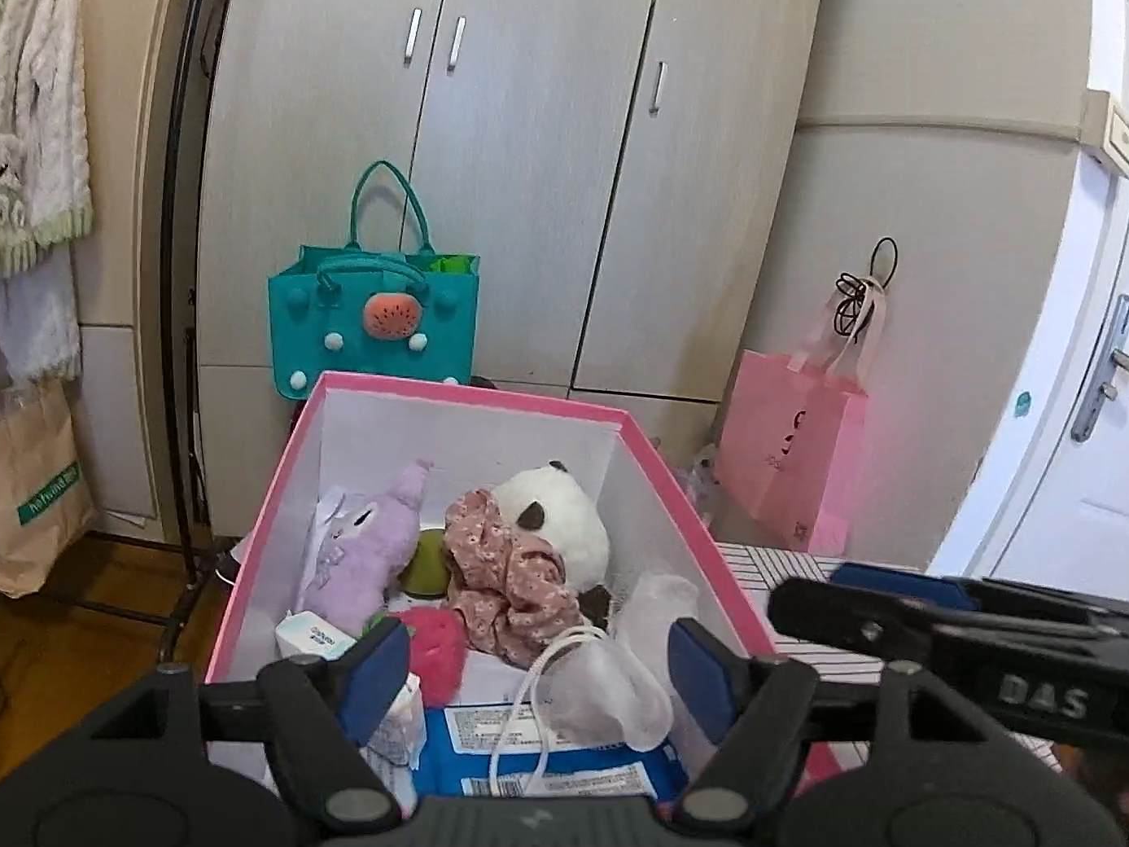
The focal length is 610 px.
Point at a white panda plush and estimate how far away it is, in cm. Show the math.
Pixel: (542, 501)
Edge pixels: (519, 472), (603, 579)
Span in the image = sqrt((603 - 519)**2 + (579 - 472)**2) = 136 px
Actual span ~ 8.5 cm
Distance = focal length * actual span / span in the image = 610 * 8.5 / 136 = 38.1 cm
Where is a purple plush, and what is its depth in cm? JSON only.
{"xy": [370, 541], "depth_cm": 31.5}
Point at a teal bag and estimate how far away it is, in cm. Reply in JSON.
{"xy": [343, 309], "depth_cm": 79.3}
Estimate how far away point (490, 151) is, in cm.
89.9
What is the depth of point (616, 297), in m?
1.092
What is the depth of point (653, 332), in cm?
114.9
